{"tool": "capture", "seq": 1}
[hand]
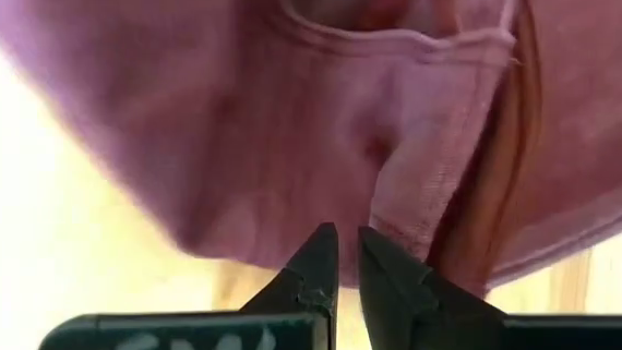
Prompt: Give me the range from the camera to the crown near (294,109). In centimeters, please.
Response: It's roughly 12.9 cm from the lens.

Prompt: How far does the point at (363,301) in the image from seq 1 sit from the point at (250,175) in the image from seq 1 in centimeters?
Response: About 6.1 cm, straight-line.

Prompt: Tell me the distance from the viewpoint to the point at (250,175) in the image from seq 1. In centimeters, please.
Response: 12.9 cm from the camera.

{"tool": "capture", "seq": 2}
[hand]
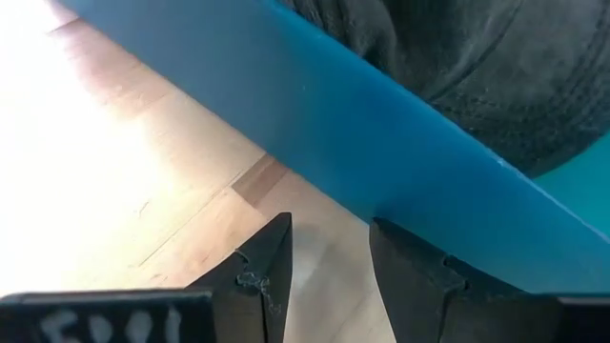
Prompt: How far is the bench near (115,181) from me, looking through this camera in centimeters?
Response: It's about 10.4 cm away.

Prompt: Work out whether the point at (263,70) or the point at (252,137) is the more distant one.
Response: The point at (252,137) is deeper.

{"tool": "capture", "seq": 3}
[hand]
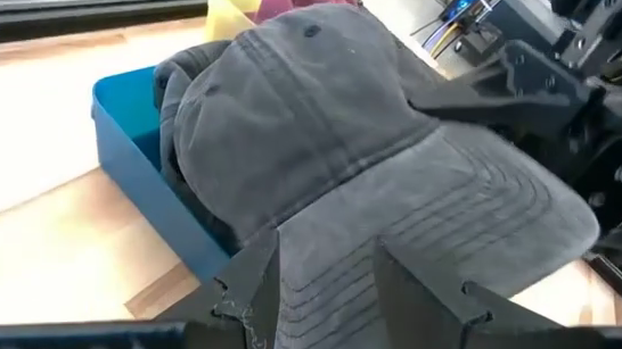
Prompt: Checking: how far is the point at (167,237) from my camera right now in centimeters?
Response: Estimated at 25.9 cm.

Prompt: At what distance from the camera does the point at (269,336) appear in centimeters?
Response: Its depth is about 8.3 cm.

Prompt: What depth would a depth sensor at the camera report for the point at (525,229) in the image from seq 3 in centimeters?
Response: Depth: 12.2 cm.

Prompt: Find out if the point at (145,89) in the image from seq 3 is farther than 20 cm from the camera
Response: yes

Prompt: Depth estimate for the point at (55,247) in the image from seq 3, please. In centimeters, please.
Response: Roughly 22.6 cm from the viewpoint.

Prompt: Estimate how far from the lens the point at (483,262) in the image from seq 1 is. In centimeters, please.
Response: It's 10.6 cm away.

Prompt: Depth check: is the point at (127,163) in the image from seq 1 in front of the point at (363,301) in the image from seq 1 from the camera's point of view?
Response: no

